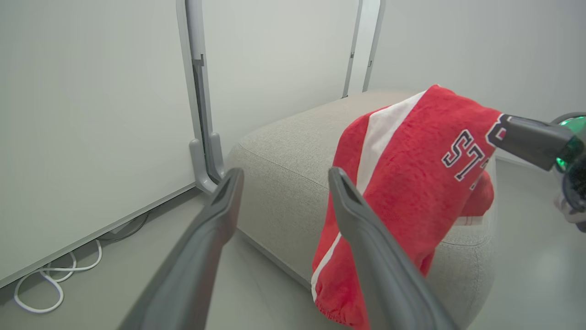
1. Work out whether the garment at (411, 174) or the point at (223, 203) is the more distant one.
The garment at (411, 174).
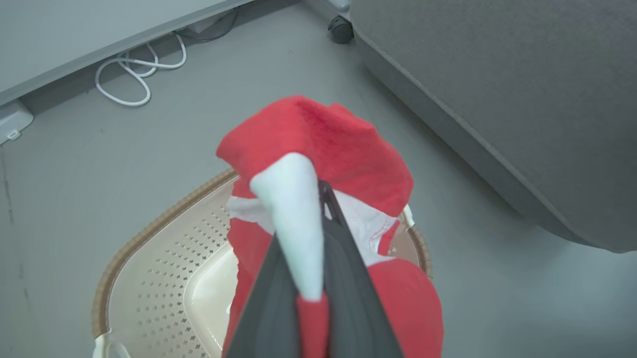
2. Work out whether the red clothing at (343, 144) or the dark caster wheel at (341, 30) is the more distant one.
The dark caster wheel.
